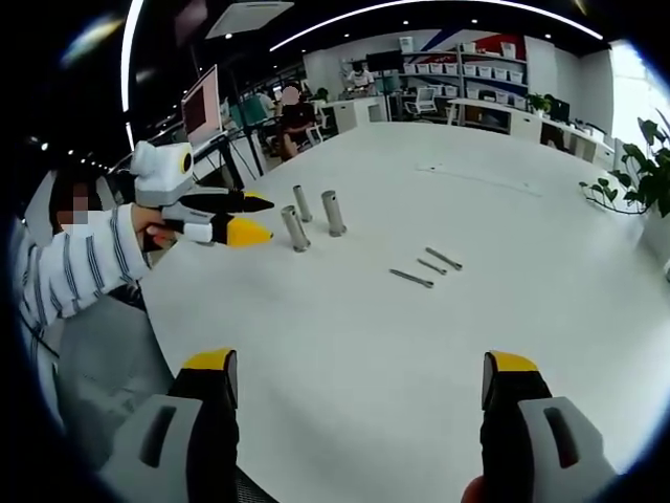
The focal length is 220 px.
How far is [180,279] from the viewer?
0.322m

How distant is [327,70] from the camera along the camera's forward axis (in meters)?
4.105

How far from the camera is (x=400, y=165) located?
487 mm

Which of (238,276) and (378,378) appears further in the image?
(238,276)

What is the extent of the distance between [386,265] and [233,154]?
2.057 m

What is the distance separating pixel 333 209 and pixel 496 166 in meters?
0.443

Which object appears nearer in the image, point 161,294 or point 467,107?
point 161,294

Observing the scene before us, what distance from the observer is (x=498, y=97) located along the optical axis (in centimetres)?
282.0

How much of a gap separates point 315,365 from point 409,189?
0.335m

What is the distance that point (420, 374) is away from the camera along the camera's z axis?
16.1 cm

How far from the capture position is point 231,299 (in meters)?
0.265

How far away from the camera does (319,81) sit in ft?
14.079

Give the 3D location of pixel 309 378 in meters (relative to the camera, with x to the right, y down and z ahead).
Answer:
(-0.036, 0.110, 0.176)

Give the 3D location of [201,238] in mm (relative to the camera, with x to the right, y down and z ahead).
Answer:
(-157, -19, 198)

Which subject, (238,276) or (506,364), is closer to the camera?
(506,364)

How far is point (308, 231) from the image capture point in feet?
1.130

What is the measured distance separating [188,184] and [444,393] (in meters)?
0.351

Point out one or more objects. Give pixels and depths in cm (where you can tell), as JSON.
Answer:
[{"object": "striped sleeve", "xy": [72, 267]}, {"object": "cotter pins", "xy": [429, 265], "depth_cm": 24.6}]
